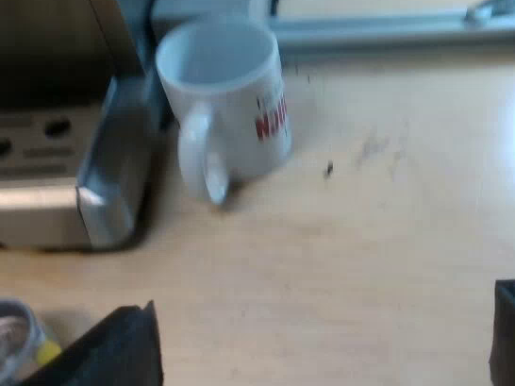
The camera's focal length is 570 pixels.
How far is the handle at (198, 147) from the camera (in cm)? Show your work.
Actual span: about 6.0 cm
Edge pixels: (191, 112), (210, 201)
Span in the image = sqrt((210 - 191)^2 + (201 - 112)^2) = 91 px
Distance from the camera = focal length * actual span / span in the image = 570 * 6.0 / 91 = 37.6 cm
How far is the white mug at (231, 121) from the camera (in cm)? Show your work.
Actual span: about 11.6 cm
Edge pixels: (209, 20), (245, 179)
Span in the image = sqrt((245 - 209)^2 + (179 - 20)^2) = 163 px
Distance from the camera = focal length * actual span / span in the image = 570 * 11.6 / 163 = 40.6 cm
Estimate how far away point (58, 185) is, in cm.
36.7
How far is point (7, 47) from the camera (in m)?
0.42
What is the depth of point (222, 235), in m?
0.40
